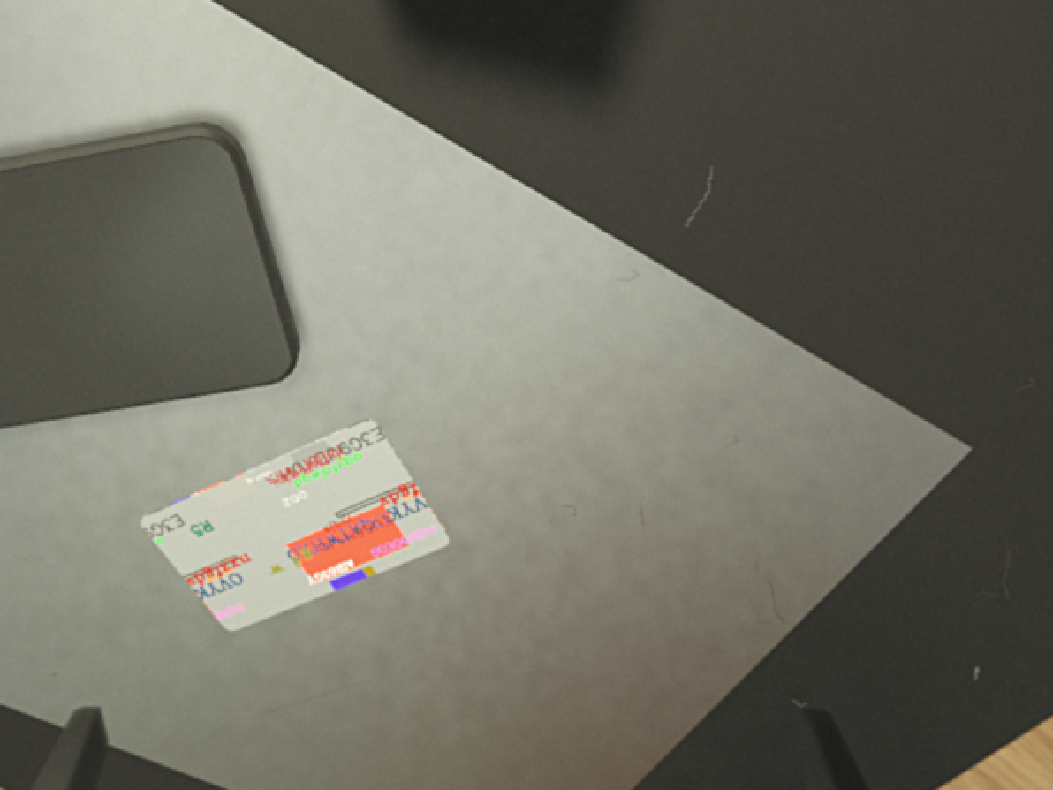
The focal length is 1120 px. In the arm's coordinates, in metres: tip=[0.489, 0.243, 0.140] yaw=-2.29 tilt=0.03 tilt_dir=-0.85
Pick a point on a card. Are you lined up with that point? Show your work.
Card: at (297, 527)
Going straight down, the gripper lands at: (454, 112)
Offset right in the picture ≈ -0.051 m
Offset up in the picture ≈ -0.135 m
Picture right, in the arm's axes = (cos(yaw), sin(yaw)) = (cos(-2.29), sin(-2.29)) = (-0.659, -0.752)
Picture up, in the arm's axes = (-sin(yaw), cos(yaw)) = (0.752, -0.659)
Move = offset right · picture right + offset up · picture up = -0.051 · (-0.659, -0.752) + (-0.135) · (0.752, -0.659) = (-0.068, 0.127) m
New position = tip + move = (0.489, 0.243) + (-0.068, 0.127) = (0.421, 0.370) m
Distance to move = √((-0.068)² + 0.127²) = 0.144 m
Lined up (within 0.02 m)? 0.144 ≥ 0.02, so no
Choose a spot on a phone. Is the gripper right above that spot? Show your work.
Phone: at (6, 292)
Going straight down, the gripper lands at: (454, 112)
Offset right in the picture ≈ -0.124 m
Offset up in the picture ≈ -0.048 m
Picture right, in the arm's axes = (cos(yaw), sin(yaw)) = (cos(-2.29), sin(-2.29)) = (-0.659, -0.752)
Picture up, in the arm's axes = (-sin(yaw), cos(yaw)) = (0.752, -0.659)
Move = offset right · picture right + offset up · picture up = -0.124 · (-0.659, -0.752) + (-0.048) · (0.752, -0.659) = (0.046, 0.125) m
New position = tip + move = (0.489, 0.243) + (0.046, 0.125) = (0.535, 0.368) m
Distance to move = √(0.046² + 0.125²) = 0.133 m
Lined up (within 0.02 m)? 0.133 ≥ 0.02, so no
